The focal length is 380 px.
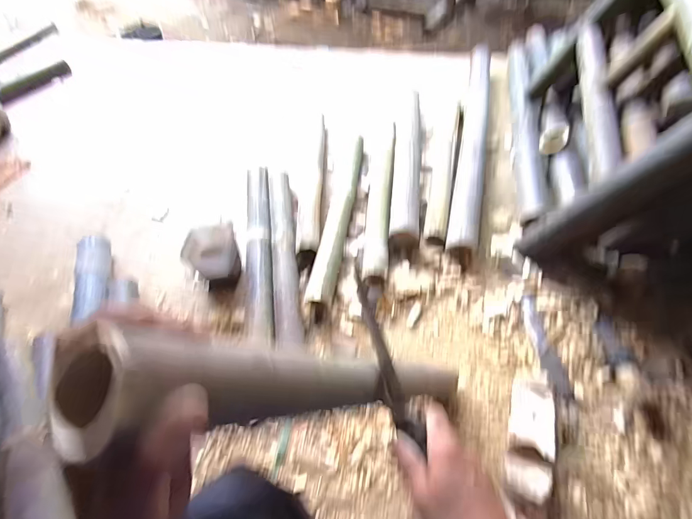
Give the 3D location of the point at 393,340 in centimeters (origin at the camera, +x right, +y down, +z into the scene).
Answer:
(10.0, 17.2, 81.3)

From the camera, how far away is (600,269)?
85.7cm

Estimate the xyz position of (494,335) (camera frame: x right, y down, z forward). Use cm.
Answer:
(30.7, 15.6, 79.0)

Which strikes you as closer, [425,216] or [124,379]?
[124,379]

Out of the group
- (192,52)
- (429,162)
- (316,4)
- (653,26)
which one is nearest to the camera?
(653,26)

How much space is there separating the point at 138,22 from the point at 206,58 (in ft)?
1.673

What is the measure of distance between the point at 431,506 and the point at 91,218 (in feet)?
3.855

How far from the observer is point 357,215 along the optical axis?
40.33 inches

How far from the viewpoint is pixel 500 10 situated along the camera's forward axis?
6.589 feet

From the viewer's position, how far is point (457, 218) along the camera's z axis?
36.25 inches

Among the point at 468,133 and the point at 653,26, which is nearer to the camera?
the point at 653,26

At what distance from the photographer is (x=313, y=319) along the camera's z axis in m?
0.866

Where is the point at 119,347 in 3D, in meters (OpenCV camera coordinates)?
(-0.115, 0.045, 0.194)

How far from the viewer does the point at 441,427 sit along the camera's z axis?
0.386 m

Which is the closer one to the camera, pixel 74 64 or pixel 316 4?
pixel 74 64

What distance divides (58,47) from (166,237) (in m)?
1.207

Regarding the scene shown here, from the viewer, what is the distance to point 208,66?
5.322 feet

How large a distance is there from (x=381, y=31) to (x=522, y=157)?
1450 millimetres

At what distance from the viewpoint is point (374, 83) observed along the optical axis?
140.8 centimetres

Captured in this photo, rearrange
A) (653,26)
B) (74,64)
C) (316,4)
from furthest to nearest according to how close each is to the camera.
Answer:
(316,4) > (74,64) > (653,26)

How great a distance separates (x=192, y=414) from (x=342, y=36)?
2.278 meters

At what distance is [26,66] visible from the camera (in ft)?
4.712

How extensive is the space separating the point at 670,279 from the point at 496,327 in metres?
0.359
